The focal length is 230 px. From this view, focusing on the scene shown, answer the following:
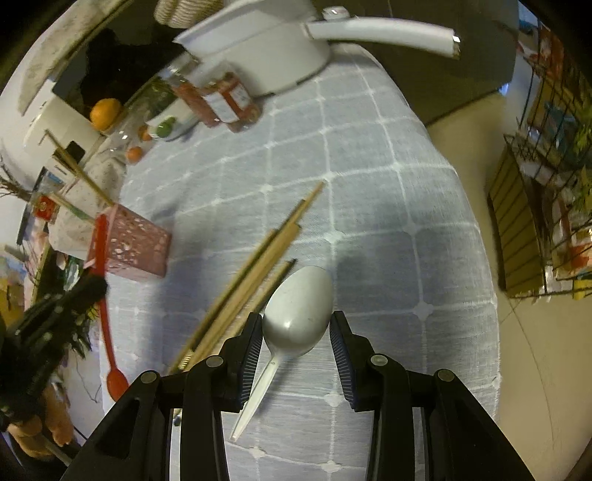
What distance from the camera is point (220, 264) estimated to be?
0.784 ft

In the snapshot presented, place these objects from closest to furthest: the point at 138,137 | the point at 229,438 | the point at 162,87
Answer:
the point at 229,438 → the point at 162,87 → the point at 138,137

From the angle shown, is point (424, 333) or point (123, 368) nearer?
point (424, 333)

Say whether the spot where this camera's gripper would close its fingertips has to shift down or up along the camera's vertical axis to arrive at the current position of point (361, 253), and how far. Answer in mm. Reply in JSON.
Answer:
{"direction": "up", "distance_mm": 42}

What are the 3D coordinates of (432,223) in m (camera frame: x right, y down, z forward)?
(0.118, -0.032, 0.172)

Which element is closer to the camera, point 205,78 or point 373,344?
point 373,344

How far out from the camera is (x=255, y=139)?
11.07 inches

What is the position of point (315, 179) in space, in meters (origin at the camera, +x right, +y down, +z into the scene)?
(0.019, -0.085, 0.228)

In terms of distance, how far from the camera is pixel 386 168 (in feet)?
0.664

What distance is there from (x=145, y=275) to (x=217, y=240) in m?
0.121

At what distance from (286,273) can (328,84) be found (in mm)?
292

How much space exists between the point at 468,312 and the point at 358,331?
3.69 inches

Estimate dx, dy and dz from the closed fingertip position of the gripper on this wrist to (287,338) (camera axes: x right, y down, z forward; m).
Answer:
(-0.006, 0.002, -0.021)

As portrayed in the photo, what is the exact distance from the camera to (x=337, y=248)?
0.198 m

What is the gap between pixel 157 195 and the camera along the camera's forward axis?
329 mm

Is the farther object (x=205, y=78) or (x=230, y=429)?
(x=205, y=78)

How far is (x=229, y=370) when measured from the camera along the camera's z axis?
7.3cm

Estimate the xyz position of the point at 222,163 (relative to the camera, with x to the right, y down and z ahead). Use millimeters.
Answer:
(-105, -136, 289)

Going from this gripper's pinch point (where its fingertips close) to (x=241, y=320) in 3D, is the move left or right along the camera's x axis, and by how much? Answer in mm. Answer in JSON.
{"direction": "left", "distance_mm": 55}

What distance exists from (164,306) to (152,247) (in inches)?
3.08

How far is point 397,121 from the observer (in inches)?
8.31

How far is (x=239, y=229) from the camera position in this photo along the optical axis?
24.4cm

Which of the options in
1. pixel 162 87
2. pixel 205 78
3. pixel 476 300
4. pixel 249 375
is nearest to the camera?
pixel 249 375

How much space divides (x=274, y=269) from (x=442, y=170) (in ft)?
0.645

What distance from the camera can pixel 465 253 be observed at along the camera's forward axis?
155 millimetres

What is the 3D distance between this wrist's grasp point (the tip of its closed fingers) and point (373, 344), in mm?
74

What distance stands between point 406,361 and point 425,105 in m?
0.643
